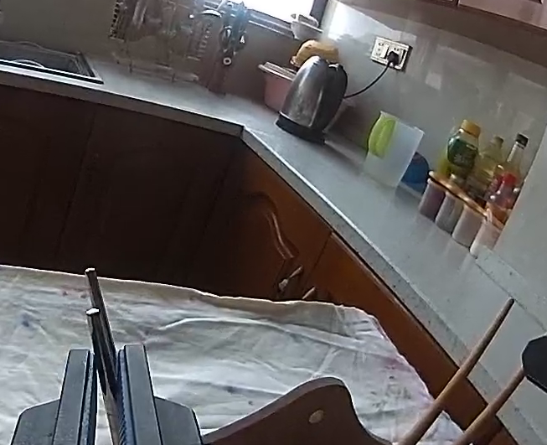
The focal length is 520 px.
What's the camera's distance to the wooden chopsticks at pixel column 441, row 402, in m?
0.234 m

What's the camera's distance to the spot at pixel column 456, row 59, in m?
1.391 m

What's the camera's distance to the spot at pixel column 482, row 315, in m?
0.743 m

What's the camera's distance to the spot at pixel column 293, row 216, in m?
1.015 m

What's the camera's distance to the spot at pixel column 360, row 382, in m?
0.540 m

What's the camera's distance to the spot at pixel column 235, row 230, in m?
1.199 m

